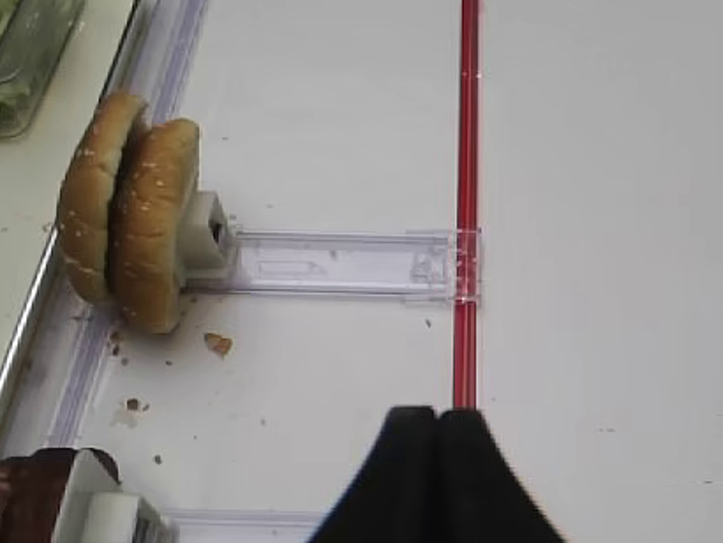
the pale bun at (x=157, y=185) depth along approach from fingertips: 0.210 m.
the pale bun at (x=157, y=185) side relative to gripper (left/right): Left.
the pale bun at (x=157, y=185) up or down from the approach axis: Down.
